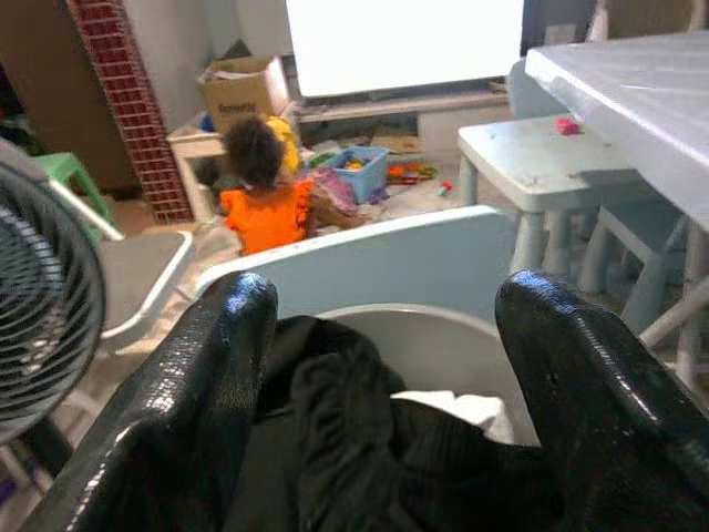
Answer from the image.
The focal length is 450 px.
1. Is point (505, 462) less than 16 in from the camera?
Yes
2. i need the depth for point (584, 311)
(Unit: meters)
I'd say 0.076 m.
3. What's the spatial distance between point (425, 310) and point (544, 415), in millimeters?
About 374 mm apart.
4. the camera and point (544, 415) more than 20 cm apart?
No
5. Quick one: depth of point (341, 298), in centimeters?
49.9 cm.
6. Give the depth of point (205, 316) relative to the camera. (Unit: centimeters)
Roughly 7.6 cm.
